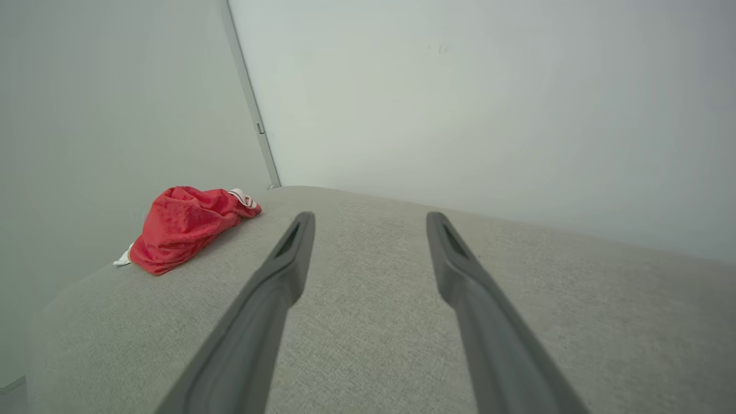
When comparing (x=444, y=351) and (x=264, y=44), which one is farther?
(x=264, y=44)

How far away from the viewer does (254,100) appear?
93.2 cm

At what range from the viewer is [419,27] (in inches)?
21.34

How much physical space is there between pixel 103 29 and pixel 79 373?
750mm

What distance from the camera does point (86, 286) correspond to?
1.314ft

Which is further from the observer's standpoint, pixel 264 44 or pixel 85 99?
pixel 264 44

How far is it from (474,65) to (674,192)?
14.94 inches

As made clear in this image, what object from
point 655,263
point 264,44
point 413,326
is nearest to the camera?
point 413,326

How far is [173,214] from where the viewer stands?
0.395 metres

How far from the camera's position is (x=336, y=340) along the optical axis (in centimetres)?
24.5

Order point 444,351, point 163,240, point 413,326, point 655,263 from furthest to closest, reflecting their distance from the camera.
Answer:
point 163,240, point 655,263, point 413,326, point 444,351

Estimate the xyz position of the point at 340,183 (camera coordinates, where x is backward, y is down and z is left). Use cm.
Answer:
(-85.6, -6.3, 7.9)

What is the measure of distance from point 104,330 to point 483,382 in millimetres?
428

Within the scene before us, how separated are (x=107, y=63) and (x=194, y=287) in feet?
2.162

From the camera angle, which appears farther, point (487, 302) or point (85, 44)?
point (85, 44)

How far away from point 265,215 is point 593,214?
59.0cm

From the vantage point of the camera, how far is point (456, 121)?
22.38 inches

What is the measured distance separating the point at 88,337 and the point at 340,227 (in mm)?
331

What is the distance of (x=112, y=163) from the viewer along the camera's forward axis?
2.196 feet

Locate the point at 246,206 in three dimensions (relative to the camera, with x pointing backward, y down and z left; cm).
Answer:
(-49.1, 0.3, 20.9)

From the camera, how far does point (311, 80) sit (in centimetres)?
76.0

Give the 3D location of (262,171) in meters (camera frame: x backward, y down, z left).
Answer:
(-1.000, -0.119, 0.371)

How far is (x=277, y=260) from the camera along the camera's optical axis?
0.085m
